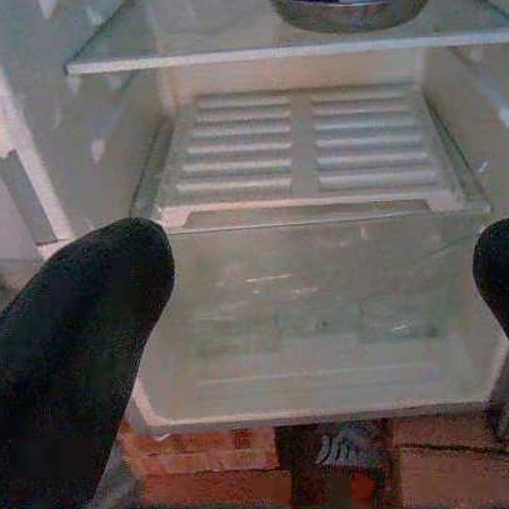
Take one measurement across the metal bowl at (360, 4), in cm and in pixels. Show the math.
Actual size: about 12.6 cm
Endpoints: (268, 1), (422, 7)
Size in the image = sqrt((422 - 268)^2 + (7 - 1)^2) = 154 px
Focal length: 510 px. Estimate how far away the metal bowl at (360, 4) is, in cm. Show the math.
Depth = focal length * actual size / size in the image = 510 * 12.6 / 154 = 41.7 cm
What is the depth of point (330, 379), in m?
0.615
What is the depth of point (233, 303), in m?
0.621
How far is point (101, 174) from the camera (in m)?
0.455
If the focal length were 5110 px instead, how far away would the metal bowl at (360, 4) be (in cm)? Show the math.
Depth = focal length * actual size / size in the image = 5110 * 12.6 / 154 = 418.1 cm
